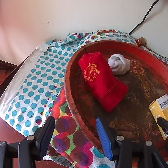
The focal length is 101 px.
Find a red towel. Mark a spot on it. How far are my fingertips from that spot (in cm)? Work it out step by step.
Where the fingertips would meet: pixel (74, 117), depth ≈ 13.1 cm
Red towel: pixel (101, 79), depth ≈ 15.4 cm
Forward = object depth - fingertip depth = 15.4 - 13.1 = 2.3 cm
Right of the fingertips ≈ 4.2 cm
Down from the fingertips ≈ -5.3 cm
Total distance = √(forward² + right² + down²) = √(2.3² + 4.2² + (-5.3)²) = 7.1 cm
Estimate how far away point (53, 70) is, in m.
0.44
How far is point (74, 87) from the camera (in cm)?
19.3
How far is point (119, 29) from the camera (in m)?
0.36
